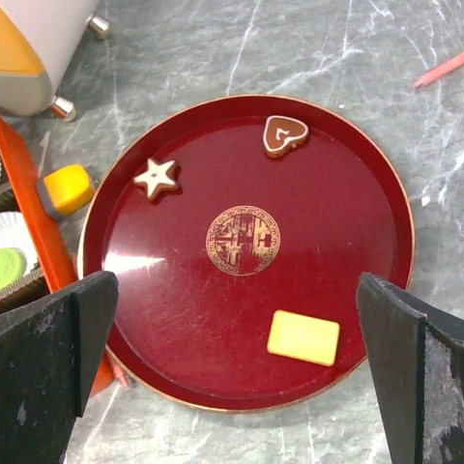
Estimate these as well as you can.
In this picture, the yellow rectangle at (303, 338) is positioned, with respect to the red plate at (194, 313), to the right.
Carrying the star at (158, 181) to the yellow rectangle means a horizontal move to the right in the frame.
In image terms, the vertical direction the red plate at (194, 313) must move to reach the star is up.
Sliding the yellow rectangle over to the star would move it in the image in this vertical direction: up.
